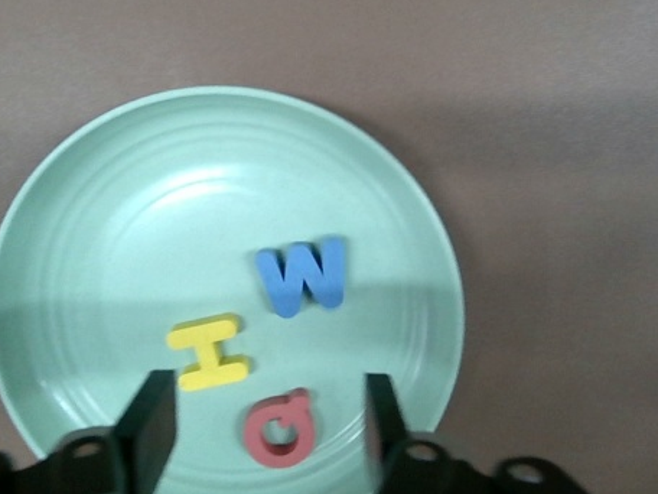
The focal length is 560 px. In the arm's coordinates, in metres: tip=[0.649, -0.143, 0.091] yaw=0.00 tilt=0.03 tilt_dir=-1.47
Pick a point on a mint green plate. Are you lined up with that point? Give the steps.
Mint green plate: pixel (134, 231)
Where the gripper would land: (281, 320)
Offset right in the picture ≈ -0.064 m
Offset up in the picture ≈ 0.042 m
Picture right, in the arm's axes = (cos(yaw), sin(yaw)) = (cos(0.00), sin(0.00)) = (1.000, 0.000)
Picture up, in the arm's axes = (-sin(yaw), cos(yaw)) = (0.000, 1.000)
Move = offset right × picture right + offset up × picture up = -0.064 × (1.000, 0.000) + 0.042 × (0.000, 1.000) = (-0.064, 0.042) m
Target = tip + move = (0.649, -0.143) + (-0.064, 0.042) = (0.585, -0.101) m
Distance to move = √((-0.064)² + 0.042²) = 0.077 m
Lined up (within 0.02 m)? 0.077 ≥ 0.02, so no
